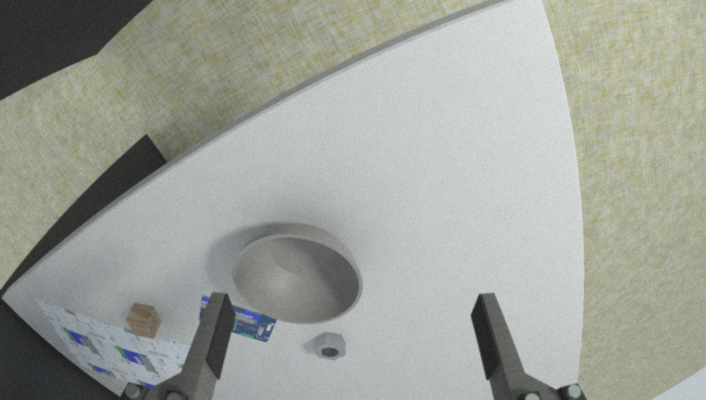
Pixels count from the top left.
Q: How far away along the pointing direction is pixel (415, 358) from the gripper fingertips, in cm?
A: 14.0 centimeters
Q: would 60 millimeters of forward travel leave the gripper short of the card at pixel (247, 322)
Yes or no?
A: yes
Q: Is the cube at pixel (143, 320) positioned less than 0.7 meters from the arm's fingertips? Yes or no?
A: yes
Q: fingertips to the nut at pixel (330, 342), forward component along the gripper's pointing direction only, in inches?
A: 5.1 inches
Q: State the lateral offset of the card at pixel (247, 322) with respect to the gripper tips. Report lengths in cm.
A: left by 11.9 centimeters
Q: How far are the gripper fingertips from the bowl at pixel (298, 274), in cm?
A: 20.7 centimeters
